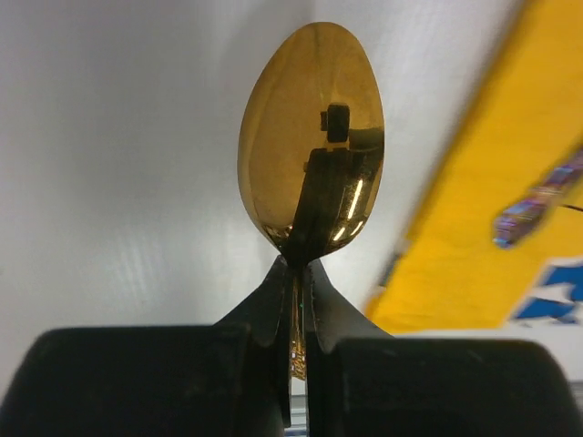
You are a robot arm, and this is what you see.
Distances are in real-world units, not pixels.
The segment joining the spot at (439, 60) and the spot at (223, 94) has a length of 7.1 centimeters.
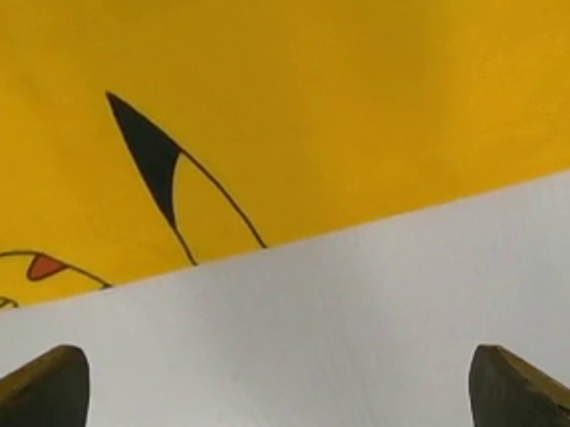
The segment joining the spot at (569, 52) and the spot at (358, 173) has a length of 8.7 centimeters.
